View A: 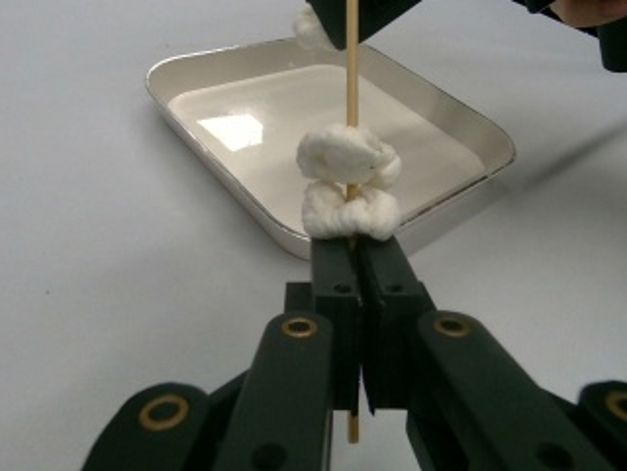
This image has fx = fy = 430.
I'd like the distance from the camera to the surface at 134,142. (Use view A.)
approximately 19.7 cm

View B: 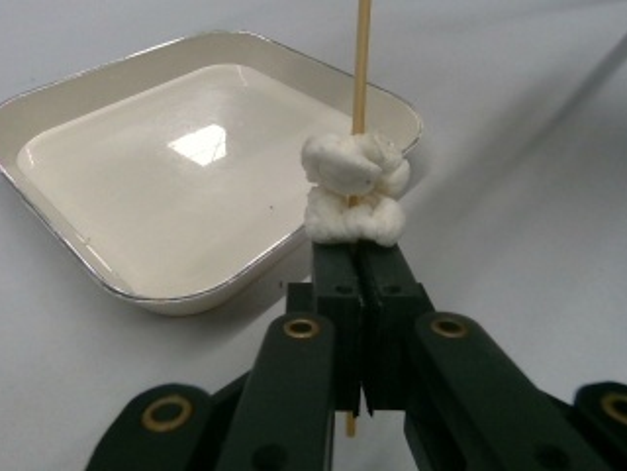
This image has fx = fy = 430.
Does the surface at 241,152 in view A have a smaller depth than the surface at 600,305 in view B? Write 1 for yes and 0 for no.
0

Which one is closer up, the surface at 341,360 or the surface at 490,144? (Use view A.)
the surface at 341,360

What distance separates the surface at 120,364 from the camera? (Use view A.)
approximately 12.5 cm

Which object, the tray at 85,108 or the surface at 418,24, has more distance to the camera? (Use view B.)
the surface at 418,24

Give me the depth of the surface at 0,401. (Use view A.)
approximately 11.2 cm

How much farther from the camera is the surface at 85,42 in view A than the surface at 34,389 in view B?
13.5 cm

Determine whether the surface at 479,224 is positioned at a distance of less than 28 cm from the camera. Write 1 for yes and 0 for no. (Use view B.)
1

